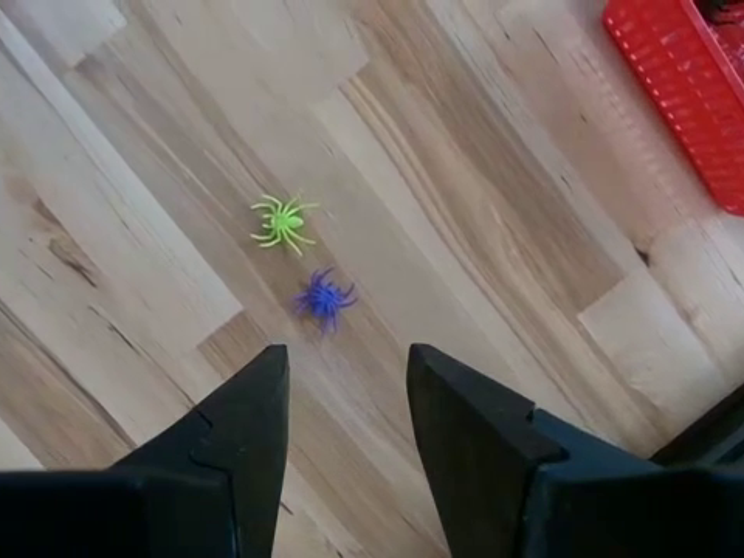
gripper pushed 2.5 inches where it points... still short of the purple spider at 324,299? (yes/no)
Yes

Sighting down the gripper, is the green spider at 284,222 within 2 inches of that line? (yes/no)
Yes

To reach the red basket at 693,61, how far do I go left or right, up or down, forward or back in inches?
6.1 inches right; 2.7 inches up; 5.5 inches forward

